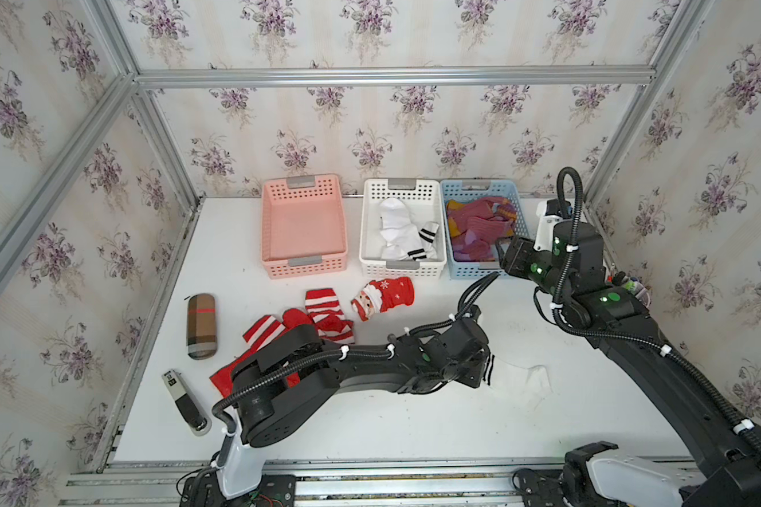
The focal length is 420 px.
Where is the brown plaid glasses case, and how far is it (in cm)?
(201, 339), 90.8 cm
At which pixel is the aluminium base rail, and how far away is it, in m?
(331, 495), 0.755 m
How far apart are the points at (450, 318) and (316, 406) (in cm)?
28.4
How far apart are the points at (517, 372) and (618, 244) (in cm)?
51.7
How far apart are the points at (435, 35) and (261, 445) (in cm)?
86.4
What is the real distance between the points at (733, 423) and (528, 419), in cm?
45.4
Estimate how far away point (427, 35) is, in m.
0.930
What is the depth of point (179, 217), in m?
1.199
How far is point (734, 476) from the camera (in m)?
0.385
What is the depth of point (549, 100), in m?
1.052
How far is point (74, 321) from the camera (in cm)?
79.2
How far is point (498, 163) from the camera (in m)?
1.198
